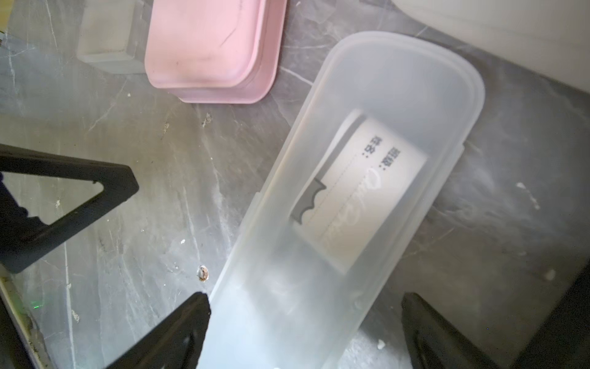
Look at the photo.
In my own camera frame, to point at the pink pencil case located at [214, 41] I have to go up.
The scene depth at the pink pencil case is 13cm.
Measured sideways from the fingers, the position of the pink pencil case is 5cm to the left.
